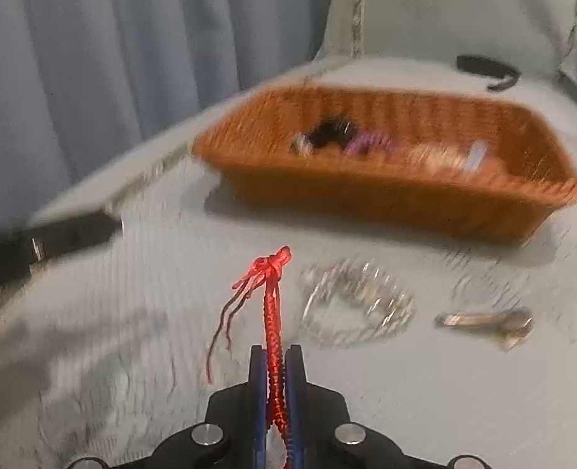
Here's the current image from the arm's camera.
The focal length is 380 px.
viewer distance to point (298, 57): 109 cm
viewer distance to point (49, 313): 24 cm
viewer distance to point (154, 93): 68 cm
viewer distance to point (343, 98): 39 cm
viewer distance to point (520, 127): 32 cm
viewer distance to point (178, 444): 7 cm
